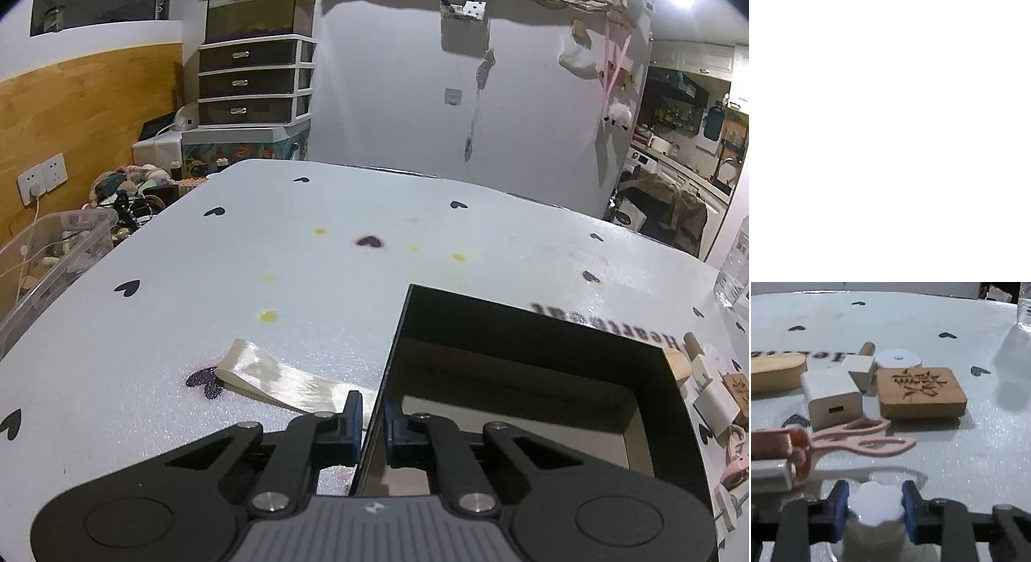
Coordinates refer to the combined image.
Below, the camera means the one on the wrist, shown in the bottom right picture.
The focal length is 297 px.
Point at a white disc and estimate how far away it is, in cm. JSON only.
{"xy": [897, 358], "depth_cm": 31.8}
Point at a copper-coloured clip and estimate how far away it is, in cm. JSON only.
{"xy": [760, 445], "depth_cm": 18.0}
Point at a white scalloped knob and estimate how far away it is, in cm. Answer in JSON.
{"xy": [875, 507], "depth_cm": 12.2}
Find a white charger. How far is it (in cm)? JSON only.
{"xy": [832, 401], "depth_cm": 23.3}
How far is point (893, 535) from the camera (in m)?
0.123
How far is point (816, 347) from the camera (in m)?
0.381
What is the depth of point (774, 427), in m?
0.242
